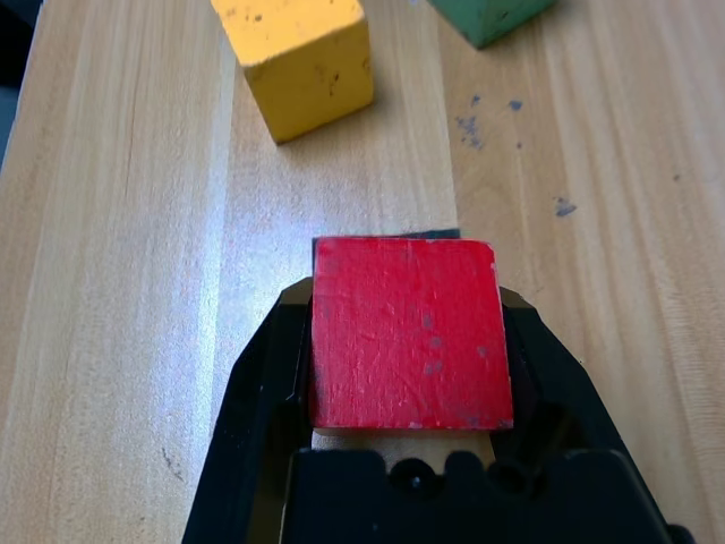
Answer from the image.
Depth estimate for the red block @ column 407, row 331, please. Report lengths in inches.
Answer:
4.0 in
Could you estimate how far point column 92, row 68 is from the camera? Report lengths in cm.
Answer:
19.2 cm
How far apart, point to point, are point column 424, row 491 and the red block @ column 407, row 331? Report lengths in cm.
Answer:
4.4 cm
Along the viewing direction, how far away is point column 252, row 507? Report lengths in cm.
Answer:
6.5 cm
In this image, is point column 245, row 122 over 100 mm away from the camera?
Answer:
yep
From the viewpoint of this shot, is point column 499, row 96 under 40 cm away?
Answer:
yep
